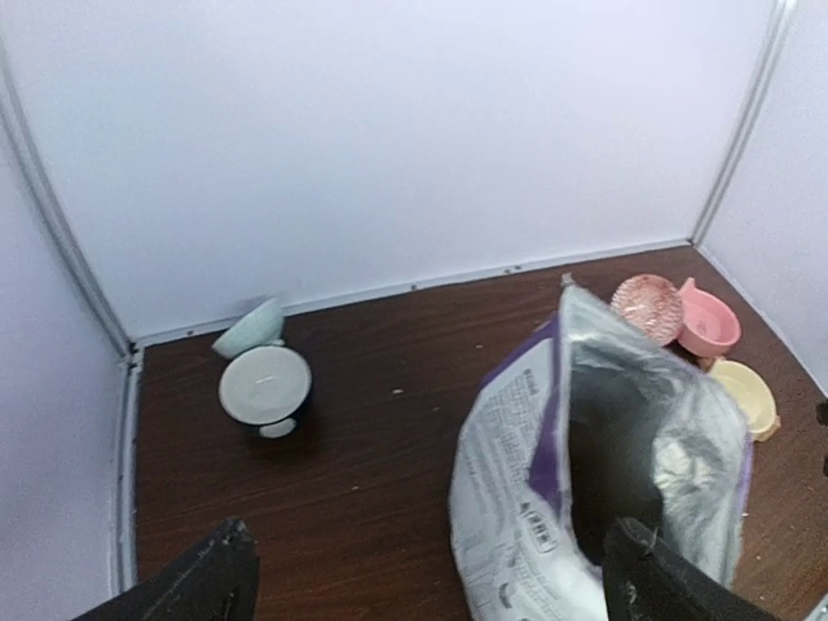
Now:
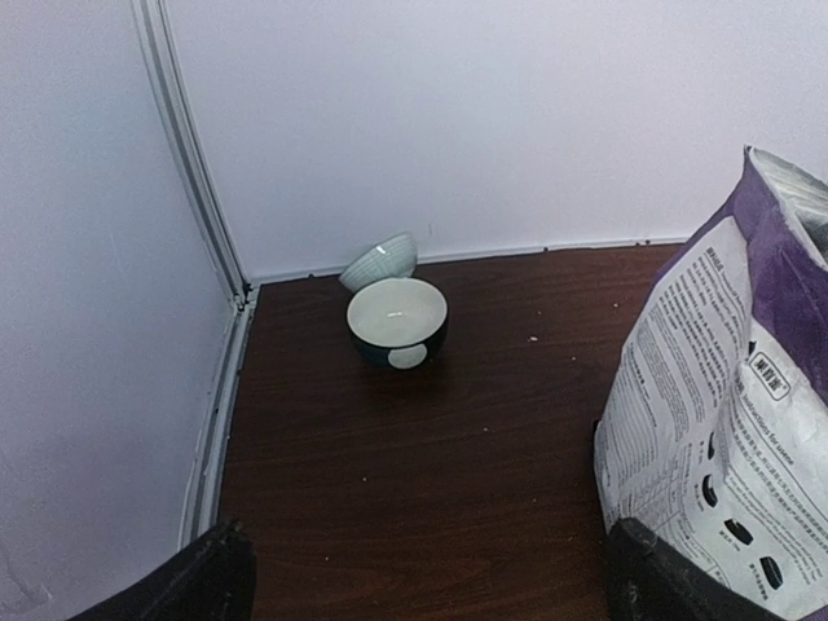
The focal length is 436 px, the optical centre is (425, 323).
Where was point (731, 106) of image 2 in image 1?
[605, 133]
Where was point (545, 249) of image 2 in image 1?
[413, 287]
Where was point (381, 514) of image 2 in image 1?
[272, 572]
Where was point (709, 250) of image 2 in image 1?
[527, 371]
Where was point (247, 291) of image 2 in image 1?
[133, 352]
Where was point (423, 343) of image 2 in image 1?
[290, 417]
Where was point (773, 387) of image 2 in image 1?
[542, 540]
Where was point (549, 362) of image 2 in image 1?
[412, 415]
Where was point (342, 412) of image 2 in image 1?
[228, 479]
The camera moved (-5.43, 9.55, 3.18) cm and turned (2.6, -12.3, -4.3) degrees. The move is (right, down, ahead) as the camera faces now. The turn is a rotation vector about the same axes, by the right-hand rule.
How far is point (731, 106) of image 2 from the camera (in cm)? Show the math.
In image 1: (605, 133)
Lens distortion: too large to triangulate
Estimated depth ≈ 52.5 cm
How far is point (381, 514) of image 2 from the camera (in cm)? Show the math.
In image 1: (272, 572)
Lens distortion: too large to triangulate
Estimated depth ≈ 36.8 cm
